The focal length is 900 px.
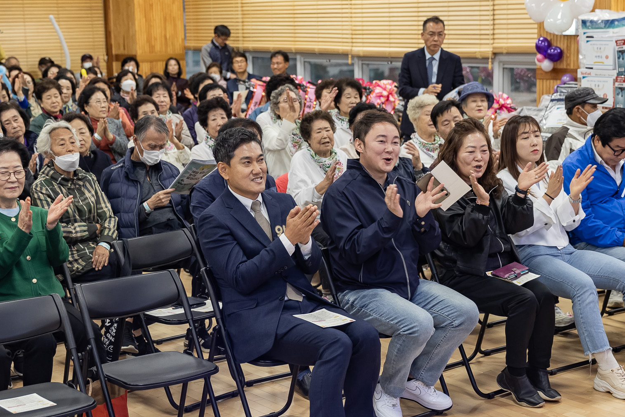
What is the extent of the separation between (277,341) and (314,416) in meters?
0.34

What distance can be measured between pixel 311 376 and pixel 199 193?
105cm

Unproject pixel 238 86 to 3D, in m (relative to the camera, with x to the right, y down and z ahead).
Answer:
(-0.78, -1.29, 9.63)

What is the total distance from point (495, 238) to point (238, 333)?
1.39 m

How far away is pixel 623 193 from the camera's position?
4667 mm

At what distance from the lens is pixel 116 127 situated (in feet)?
23.6

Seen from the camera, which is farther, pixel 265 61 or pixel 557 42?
pixel 265 61

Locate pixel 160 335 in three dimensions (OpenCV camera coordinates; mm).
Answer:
(-880, 736, 5283)

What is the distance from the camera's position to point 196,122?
7.07 metres

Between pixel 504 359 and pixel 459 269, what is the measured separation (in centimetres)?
80

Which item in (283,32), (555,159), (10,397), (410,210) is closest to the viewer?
(10,397)

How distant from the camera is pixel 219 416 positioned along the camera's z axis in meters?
3.47

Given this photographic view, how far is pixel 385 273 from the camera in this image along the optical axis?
12.6 feet

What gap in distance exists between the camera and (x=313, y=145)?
519cm

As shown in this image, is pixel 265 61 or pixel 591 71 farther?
pixel 265 61

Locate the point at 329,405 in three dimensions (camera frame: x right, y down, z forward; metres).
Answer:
(0.06, 0.72, 3.28)

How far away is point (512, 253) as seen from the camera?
14.3 ft

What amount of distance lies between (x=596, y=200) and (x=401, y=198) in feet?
4.36

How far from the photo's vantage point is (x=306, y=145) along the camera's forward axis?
5.31 m

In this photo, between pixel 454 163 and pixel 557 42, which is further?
pixel 557 42

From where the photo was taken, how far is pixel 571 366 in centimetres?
447

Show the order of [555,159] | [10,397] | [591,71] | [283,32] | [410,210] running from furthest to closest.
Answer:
[283,32] → [591,71] → [555,159] → [410,210] → [10,397]

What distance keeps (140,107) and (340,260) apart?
2.80 m
